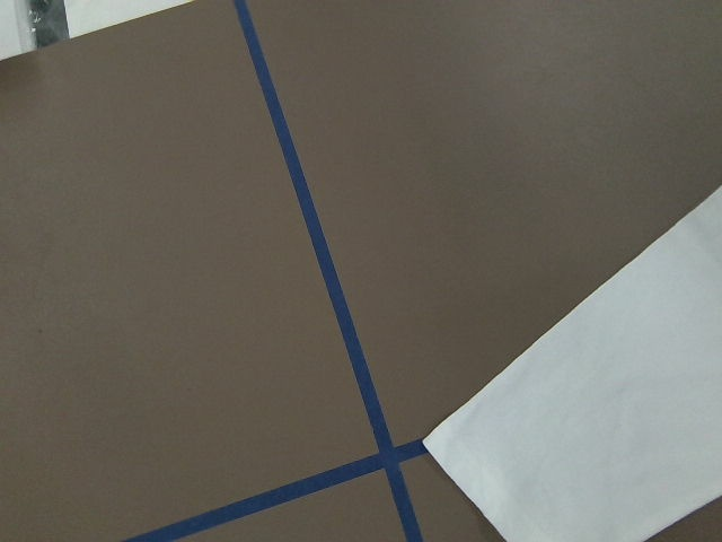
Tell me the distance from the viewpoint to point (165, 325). 36.8 cm
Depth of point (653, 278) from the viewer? 37.2 cm
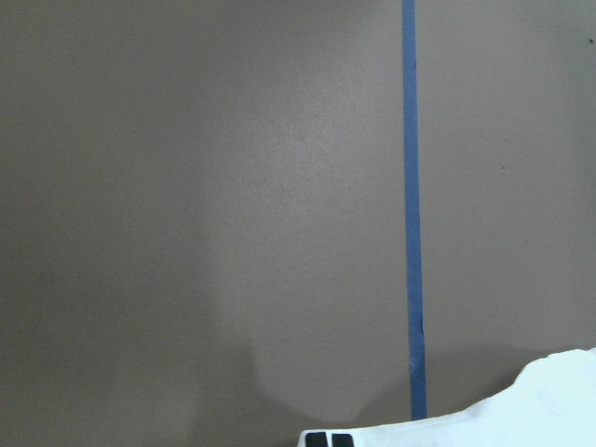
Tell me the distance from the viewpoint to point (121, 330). 17.5 cm
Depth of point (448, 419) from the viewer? 21.1 cm
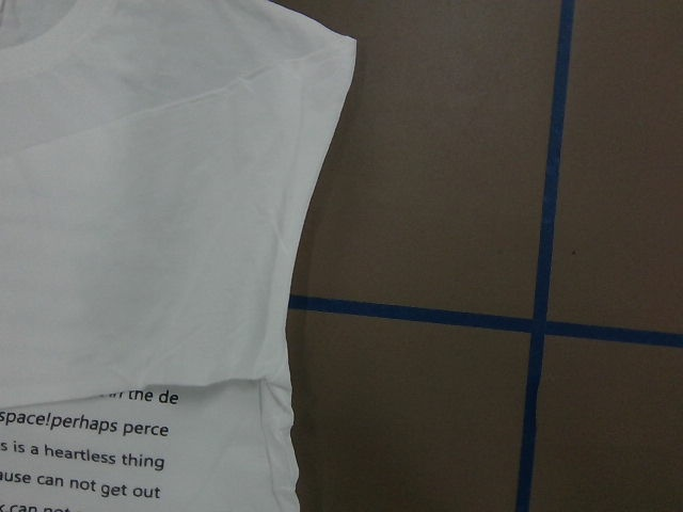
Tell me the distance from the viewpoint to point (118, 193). 35.8 cm
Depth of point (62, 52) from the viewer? 36.3 cm
